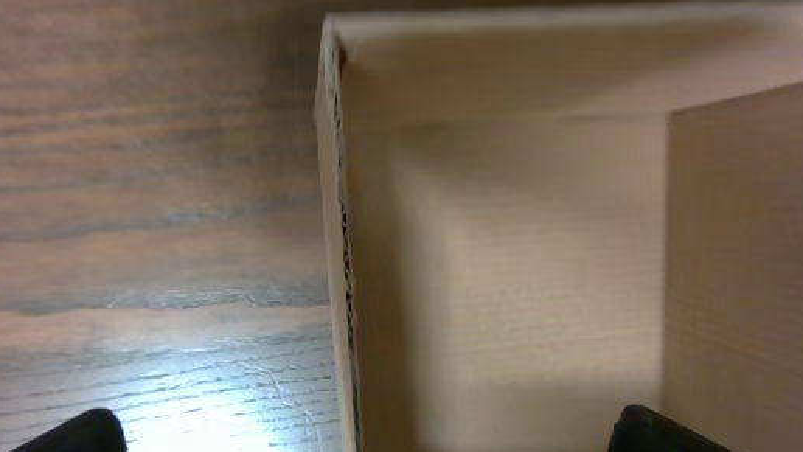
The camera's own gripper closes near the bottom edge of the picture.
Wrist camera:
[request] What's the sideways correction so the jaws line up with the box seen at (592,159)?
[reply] 86 mm right
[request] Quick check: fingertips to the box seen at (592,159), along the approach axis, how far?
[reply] 117 mm
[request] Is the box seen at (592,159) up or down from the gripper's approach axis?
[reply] up
